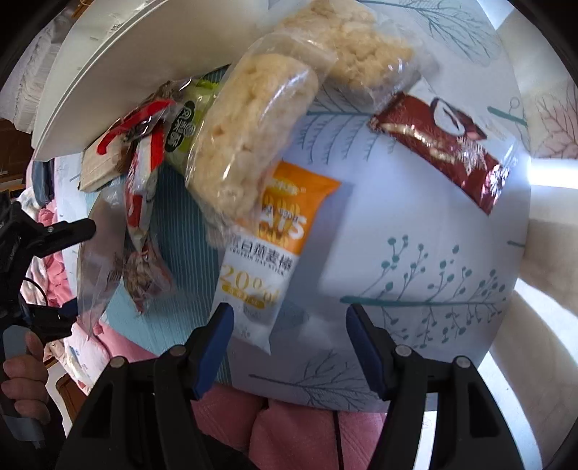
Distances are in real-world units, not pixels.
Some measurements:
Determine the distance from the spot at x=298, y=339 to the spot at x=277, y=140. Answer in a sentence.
The estimated distance from the spot at x=277, y=140 to the spot at x=298, y=339 is 129 mm.
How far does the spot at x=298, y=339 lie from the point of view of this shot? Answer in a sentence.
Seen from the camera, the spot at x=298, y=339 lies at a depth of 150 mm.
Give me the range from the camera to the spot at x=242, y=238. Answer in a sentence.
The spot at x=242, y=238 is at a depth of 123 mm.
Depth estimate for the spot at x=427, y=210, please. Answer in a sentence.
The spot at x=427, y=210 is at a depth of 108 mm.
